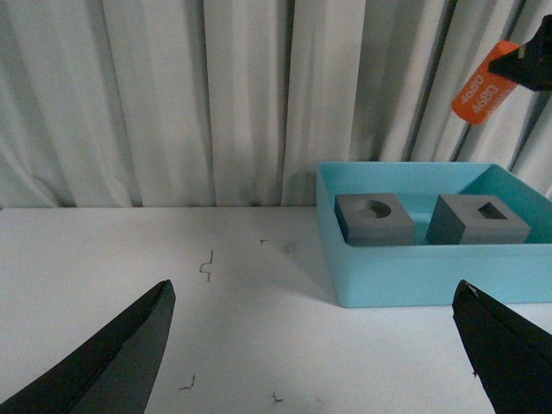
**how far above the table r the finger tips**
26.5 centimetres.

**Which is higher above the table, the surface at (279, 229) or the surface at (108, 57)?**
The surface at (108, 57).

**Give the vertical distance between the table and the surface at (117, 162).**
9.1 centimetres.

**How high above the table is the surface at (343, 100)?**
20.1 centimetres.

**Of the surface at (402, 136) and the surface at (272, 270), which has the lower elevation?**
The surface at (272, 270).

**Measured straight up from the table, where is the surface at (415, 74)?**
23.9 centimetres.

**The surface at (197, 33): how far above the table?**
29.1 centimetres.

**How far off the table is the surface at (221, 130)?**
15.3 centimetres.

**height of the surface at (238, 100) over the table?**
20.1 centimetres.

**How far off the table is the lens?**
33.7 centimetres.

